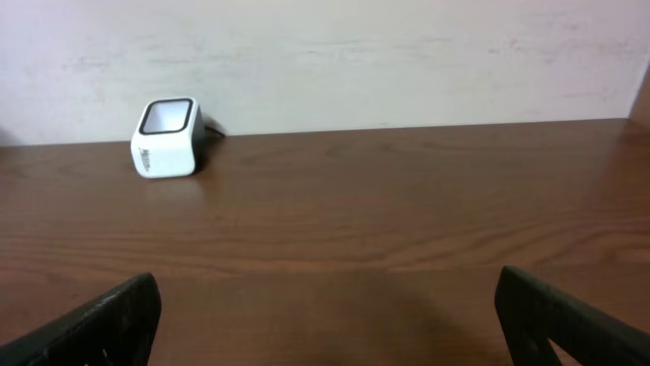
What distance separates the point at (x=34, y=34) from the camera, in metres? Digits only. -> 0.53
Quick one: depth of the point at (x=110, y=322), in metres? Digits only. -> 0.07
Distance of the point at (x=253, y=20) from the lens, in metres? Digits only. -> 0.53
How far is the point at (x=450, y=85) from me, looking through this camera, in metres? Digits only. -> 0.58
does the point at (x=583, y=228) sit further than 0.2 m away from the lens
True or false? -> True.
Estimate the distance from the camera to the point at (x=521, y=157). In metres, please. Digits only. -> 0.50
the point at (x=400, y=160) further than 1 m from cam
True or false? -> False.
